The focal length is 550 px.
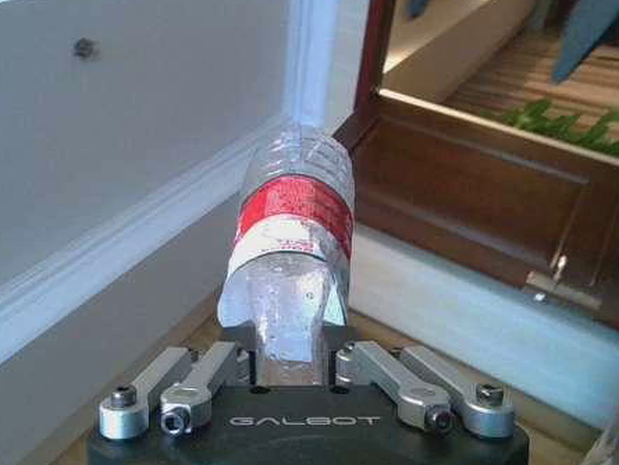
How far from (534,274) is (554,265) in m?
0.067

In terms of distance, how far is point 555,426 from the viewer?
86.10 inches

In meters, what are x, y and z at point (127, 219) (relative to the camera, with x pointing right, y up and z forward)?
(-0.677, 0.050, 1.983)

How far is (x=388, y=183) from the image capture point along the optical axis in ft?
6.841

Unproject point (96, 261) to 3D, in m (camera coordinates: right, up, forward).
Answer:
(-0.739, -0.099, 1.849)

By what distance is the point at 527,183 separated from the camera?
2.010 metres

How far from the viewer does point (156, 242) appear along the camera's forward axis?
77.73 inches

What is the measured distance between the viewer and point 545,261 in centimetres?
183.2

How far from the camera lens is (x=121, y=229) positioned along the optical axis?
1.959 m

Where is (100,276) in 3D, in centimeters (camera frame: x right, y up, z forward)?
(-71.4, -15.0, 182.3)

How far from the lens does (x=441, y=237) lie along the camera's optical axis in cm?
196.5

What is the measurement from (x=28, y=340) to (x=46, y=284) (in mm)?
196

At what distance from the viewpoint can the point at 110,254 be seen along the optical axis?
1888 mm

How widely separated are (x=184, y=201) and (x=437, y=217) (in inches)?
37.93

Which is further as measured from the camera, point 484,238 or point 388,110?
point 388,110

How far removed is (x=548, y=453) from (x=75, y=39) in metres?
2.176

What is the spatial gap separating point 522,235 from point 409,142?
1.791 ft

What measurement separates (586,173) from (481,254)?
1.526 feet

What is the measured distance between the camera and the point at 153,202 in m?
2.072
